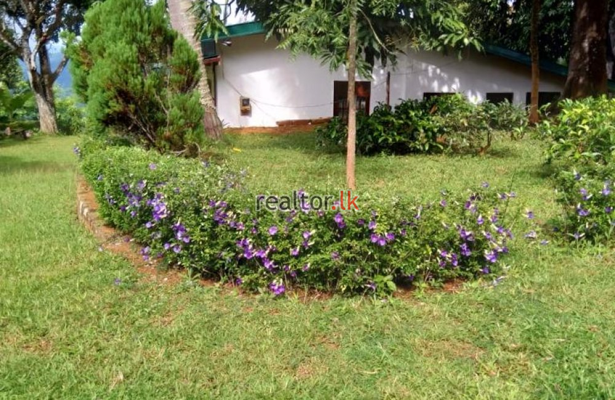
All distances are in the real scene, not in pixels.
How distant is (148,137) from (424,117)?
184 inches

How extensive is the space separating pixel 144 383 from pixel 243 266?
1225 mm

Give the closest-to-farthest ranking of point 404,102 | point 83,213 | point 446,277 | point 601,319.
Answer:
1. point 601,319
2. point 446,277
3. point 83,213
4. point 404,102

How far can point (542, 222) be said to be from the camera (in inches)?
202

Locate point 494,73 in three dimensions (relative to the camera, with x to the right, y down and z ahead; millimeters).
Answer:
(5182, -3497, 14406)

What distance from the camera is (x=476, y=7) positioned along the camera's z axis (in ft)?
51.1

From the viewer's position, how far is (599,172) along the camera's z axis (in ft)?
14.7

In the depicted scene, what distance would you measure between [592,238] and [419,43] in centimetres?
350

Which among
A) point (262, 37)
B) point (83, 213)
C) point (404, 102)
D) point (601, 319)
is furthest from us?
point (262, 37)

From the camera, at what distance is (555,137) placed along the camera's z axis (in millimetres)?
6102

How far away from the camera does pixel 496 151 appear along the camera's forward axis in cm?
912

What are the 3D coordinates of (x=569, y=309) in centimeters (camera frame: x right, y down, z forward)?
(166, 69, 330)

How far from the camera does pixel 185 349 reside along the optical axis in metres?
2.98

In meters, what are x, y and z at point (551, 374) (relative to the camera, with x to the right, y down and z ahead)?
(1.23, 0.87, 2.61)

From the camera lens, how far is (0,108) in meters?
18.1

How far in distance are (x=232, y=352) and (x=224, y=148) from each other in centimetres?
717

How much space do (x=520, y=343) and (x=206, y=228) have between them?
2.17 meters

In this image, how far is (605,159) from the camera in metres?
5.21

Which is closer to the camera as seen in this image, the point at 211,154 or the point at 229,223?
the point at 229,223

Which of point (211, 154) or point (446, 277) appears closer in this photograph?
point (446, 277)

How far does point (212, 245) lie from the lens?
3781 mm

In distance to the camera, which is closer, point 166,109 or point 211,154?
point 166,109

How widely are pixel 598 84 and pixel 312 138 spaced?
658 cm
